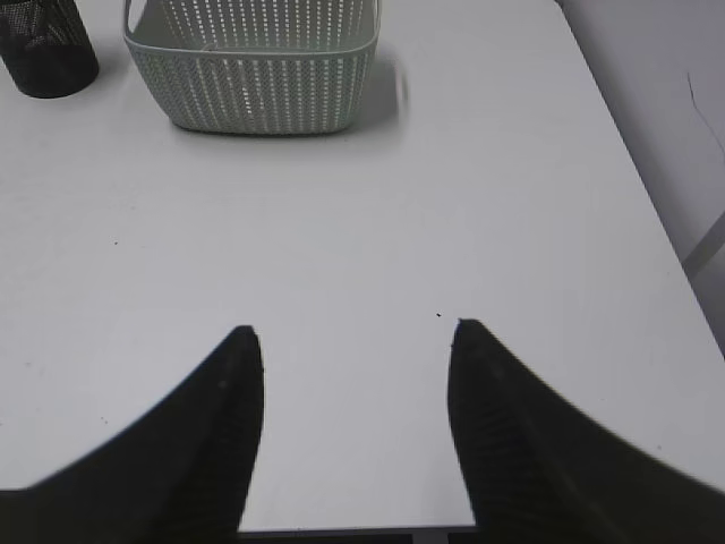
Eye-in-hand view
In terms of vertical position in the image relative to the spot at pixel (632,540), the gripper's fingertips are further up.
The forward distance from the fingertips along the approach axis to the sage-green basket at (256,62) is 34 centimeters.
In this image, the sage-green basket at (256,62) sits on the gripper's left.
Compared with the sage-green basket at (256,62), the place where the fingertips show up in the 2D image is lower.
